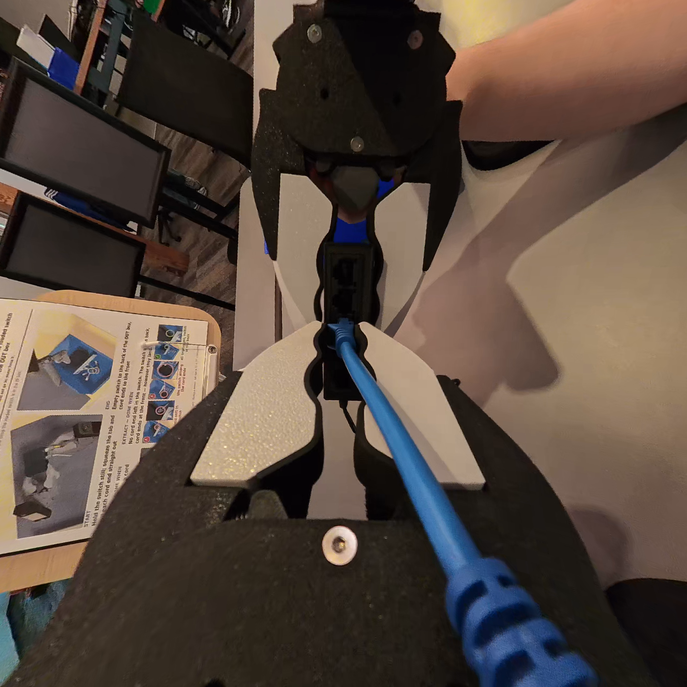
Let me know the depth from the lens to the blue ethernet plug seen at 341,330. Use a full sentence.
In this image, the depth of the blue ethernet plug seen at 341,330 is roughly 12.7 centimetres.
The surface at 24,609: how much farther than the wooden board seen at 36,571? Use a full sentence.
Depth-wise, the surface at 24,609 exceeds the wooden board seen at 36,571 by 449.4 centimetres.
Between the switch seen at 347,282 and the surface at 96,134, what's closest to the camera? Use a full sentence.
Measured from the camera, the closer of the switch seen at 347,282 and the surface at 96,134 is the switch seen at 347,282.
